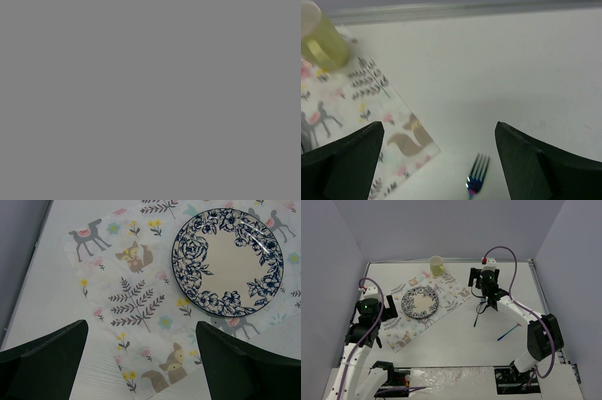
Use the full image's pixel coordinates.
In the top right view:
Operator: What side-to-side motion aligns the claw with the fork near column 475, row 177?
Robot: Right 5.5 cm
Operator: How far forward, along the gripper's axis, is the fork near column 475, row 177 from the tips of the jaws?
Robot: 2.3 cm
